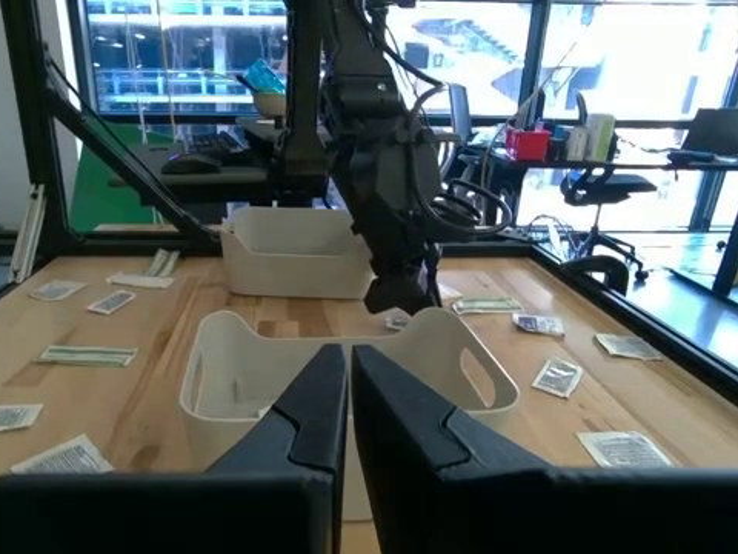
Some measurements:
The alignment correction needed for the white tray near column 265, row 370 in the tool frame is 4.3 cm left and 14.8 cm down.
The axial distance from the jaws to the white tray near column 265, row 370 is 24.5 cm.
